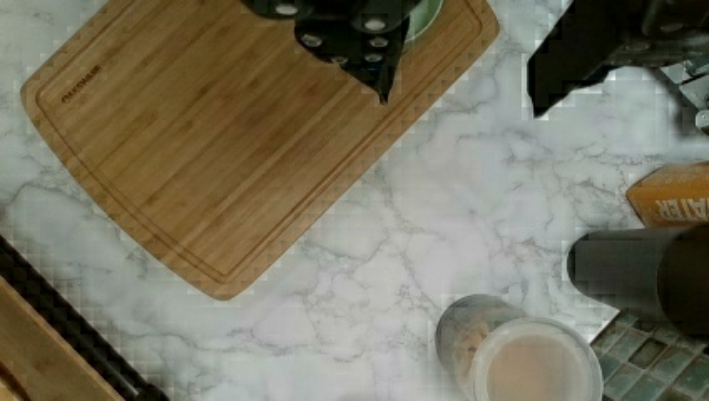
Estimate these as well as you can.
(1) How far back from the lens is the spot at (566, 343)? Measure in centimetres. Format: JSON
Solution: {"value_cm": 39.4}
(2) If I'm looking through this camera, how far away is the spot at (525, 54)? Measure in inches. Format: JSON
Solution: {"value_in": 21.6}
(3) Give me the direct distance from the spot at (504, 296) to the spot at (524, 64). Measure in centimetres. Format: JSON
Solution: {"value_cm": 24.5}
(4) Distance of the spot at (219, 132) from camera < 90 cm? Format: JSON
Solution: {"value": true}
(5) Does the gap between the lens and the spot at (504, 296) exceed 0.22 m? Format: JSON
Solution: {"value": true}
